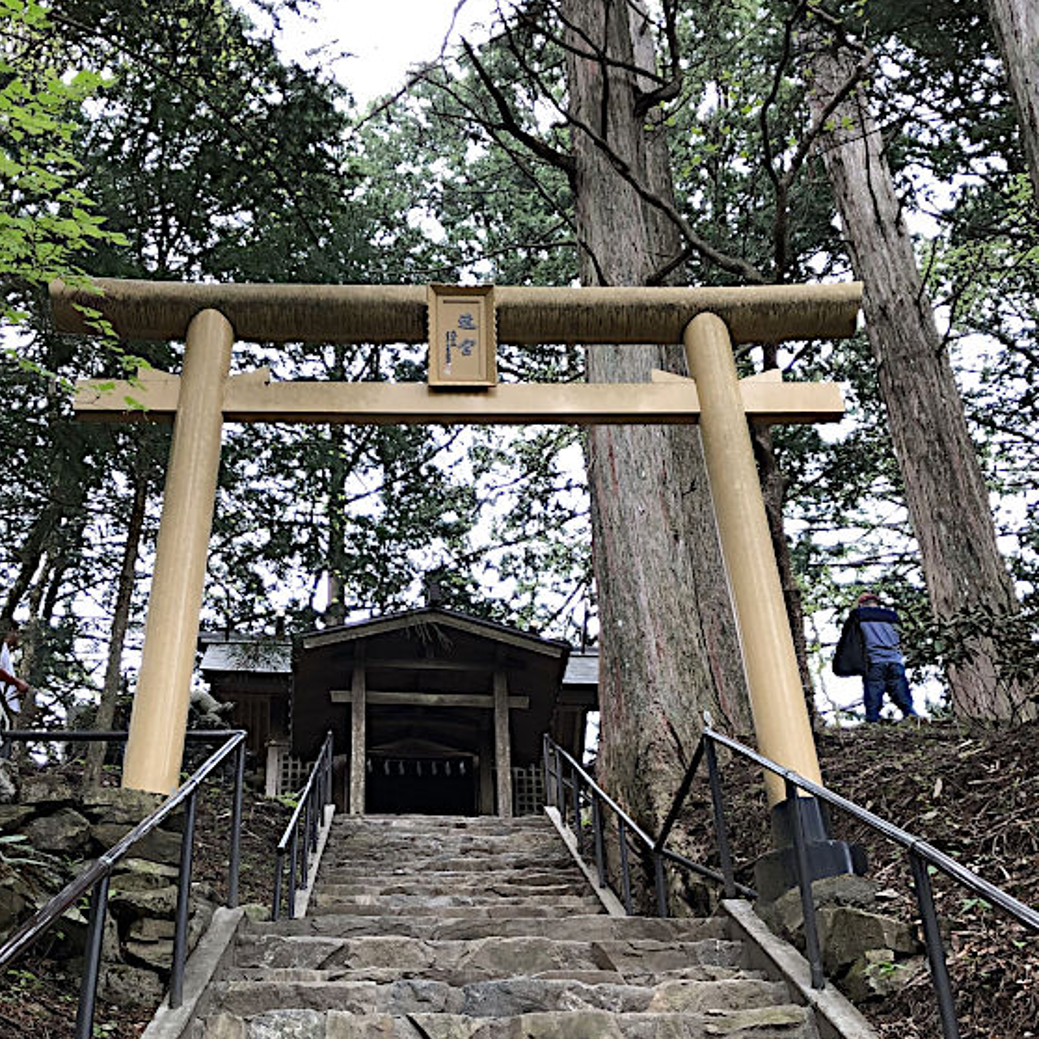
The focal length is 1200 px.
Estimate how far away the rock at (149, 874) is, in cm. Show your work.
Endpoints: (111, 877), (178, 878)
Physical size ≈ 26.0 cm
Apparent size = √((178 − 111)² + (878 − 877)²) = 67 px
Depth = focal length × physical size / apparent size = 1200 × 26.0 / 67 = 465.7 cm
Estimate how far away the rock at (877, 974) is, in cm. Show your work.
Endpoints: (840, 989), (923, 957)
Physical size ≈ 29.8 cm
Apparent size = √((923 − 840)² + (989 − 957)²) = 89 px
Depth = focal length × physical size / apparent size = 1200 × 29.8 / 89 = 401.8 cm
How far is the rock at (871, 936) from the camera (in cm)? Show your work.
Endpoints: (821, 945), (918, 945)
Physical size ≈ 33.8 cm
Apparent size = 918 − 821 = 97 px
Depth = focal length × physical size / apparent size = 1200 × 33.8 / 97 = 418.1 cm
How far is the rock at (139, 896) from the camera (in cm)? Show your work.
Endpoints: (109, 898), (176, 902)
Physical size ≈ 24.8 cm
Apparent size = √((176 − 109)² + (902 − 898)²) = 67 px
Depth = focal length × physical size / apparent size = 1200 × 24.8 / 67 = 444.2 cm
